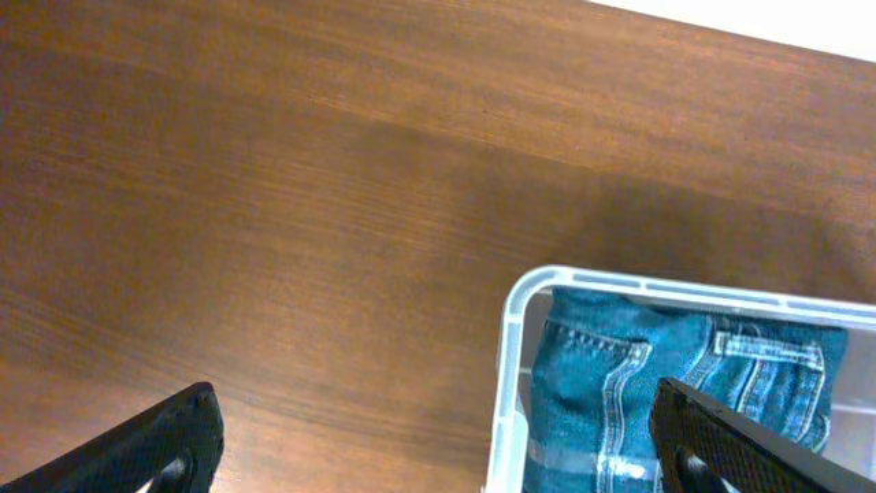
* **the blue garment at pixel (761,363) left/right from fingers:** right by 7.8 in
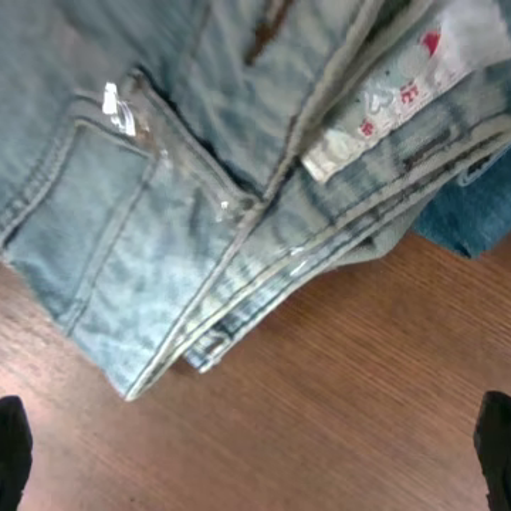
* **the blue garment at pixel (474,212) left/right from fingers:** right by 2.8 in
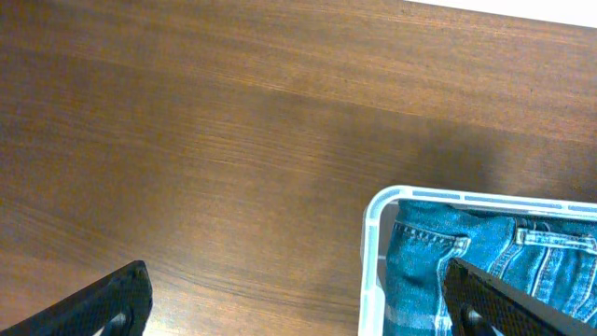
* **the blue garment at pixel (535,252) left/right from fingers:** right by 8.1 in
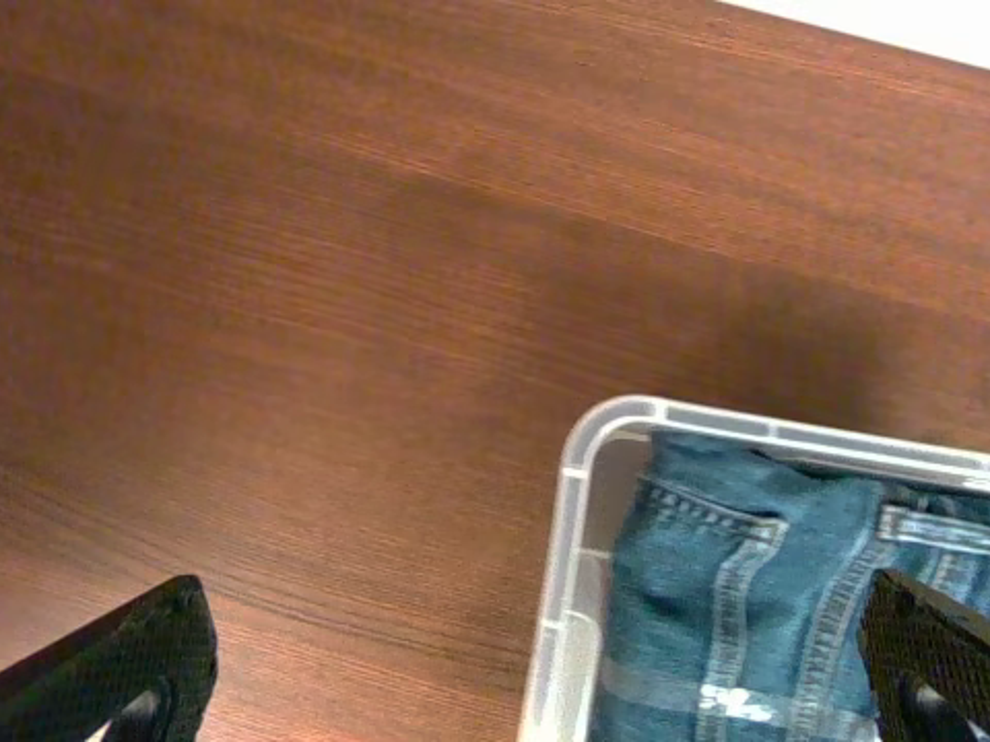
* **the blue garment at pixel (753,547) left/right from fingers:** right by 3.4 in
